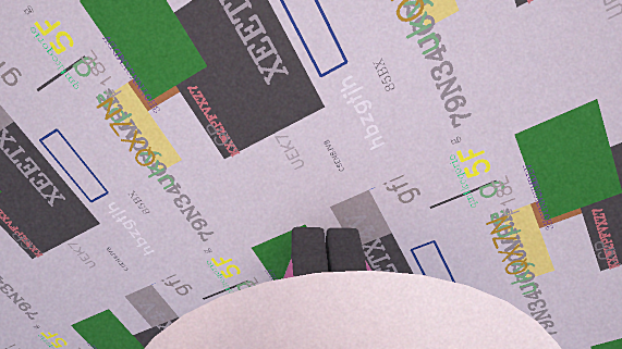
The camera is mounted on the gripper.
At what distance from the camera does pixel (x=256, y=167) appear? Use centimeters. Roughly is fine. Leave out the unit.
10

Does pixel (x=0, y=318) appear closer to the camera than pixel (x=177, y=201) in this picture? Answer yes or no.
No

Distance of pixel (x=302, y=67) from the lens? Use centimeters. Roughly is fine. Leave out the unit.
9

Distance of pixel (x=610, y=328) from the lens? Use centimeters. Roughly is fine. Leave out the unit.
12

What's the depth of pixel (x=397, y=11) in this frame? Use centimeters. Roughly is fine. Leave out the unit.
9

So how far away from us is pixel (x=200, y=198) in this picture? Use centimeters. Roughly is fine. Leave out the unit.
11

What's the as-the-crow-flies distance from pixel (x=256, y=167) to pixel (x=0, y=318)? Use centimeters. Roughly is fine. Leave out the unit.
12

